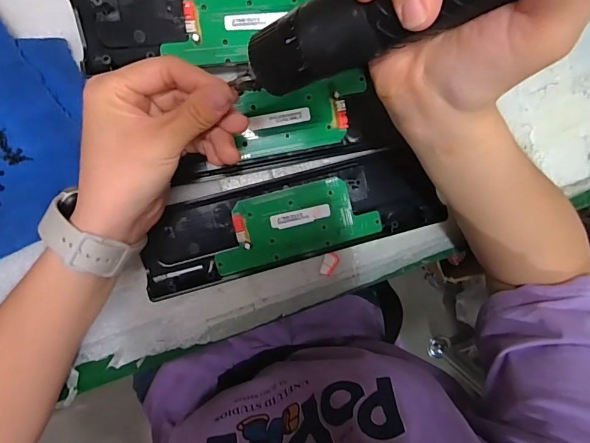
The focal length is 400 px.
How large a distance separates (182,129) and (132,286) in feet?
0.503

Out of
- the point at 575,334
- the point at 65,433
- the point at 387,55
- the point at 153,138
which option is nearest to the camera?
the point at 387,55

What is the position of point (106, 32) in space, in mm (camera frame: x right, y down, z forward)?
(-138, -138, 295)

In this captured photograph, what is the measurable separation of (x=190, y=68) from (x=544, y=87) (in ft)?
1.005

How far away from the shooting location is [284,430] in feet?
0.921

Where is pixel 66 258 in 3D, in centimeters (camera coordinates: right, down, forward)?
(-13.1, 2.1, 22.9)

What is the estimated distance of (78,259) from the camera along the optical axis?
0.754 feet

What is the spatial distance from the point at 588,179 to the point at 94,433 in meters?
1.236

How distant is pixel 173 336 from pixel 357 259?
0.556 feet

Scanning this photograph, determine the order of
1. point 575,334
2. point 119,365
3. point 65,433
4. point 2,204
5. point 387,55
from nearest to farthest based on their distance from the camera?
point 387,55 < point 575,334 < point 2,204 < point 119,365 < point 65,433

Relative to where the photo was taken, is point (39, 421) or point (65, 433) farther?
point (65, 433)

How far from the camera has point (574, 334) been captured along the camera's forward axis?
26.4 cm

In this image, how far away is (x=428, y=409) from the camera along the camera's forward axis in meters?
0.263

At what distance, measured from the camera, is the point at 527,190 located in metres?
0.261

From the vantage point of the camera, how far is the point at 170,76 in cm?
23.1

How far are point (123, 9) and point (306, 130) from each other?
16.0cm

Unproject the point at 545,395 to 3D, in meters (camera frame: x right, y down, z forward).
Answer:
(0.152, 0.106, 0.246)

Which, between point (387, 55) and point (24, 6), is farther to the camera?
point (24, 6)

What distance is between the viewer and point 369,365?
0.987ft

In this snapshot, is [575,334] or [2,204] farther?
[2,204]

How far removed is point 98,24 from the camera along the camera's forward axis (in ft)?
0.957

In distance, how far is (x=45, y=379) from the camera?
276mm

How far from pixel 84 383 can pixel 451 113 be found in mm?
344
